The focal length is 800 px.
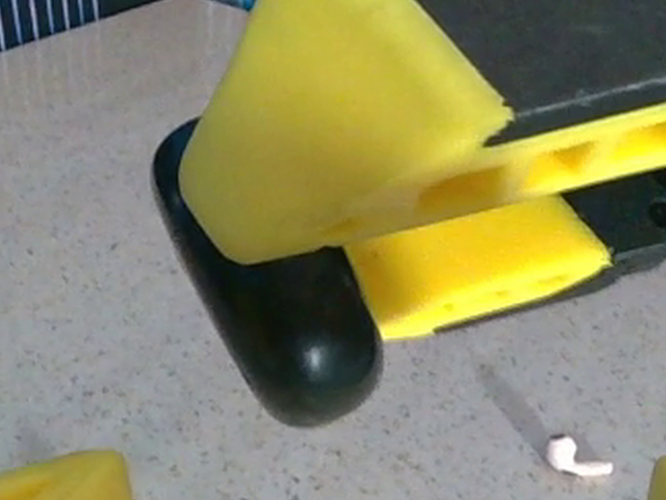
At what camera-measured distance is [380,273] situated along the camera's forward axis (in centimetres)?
14.1

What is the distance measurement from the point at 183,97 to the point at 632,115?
1.990ft

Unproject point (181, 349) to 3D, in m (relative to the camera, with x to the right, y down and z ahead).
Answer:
(-0.077, 0.050, 0.416)

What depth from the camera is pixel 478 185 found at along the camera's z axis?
0.307ft

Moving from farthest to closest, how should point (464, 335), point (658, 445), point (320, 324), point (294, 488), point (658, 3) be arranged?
1. point (464, 335)
2. point (658, 445)
3. point (294, 488)
4. point (320, 324)
5. point (658, 3)

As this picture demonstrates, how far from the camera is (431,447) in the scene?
0.37 m

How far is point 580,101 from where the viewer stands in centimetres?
7.6

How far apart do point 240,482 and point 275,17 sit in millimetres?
293

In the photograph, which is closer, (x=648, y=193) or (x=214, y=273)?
(x=214, y=273)

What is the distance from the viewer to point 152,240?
492 millimetres

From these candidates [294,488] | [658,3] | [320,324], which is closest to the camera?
[658,3]

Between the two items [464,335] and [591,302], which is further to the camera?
[591,302]

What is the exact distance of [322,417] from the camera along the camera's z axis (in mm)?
105

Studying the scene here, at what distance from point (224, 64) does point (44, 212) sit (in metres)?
0.27

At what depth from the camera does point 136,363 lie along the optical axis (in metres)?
0.41

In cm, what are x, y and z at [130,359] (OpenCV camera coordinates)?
(-10.1, 5.4, 40.8)

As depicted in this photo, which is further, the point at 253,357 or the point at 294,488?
the point at 294,488

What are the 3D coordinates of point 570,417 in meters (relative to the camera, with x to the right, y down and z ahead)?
(0.118, 0.083, 0.394)

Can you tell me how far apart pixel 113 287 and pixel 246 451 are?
0.456 ft

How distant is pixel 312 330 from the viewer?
0.326 ft

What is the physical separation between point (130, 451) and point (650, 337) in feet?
0.94

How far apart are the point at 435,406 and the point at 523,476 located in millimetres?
55

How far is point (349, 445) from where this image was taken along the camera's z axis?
14.62 inches
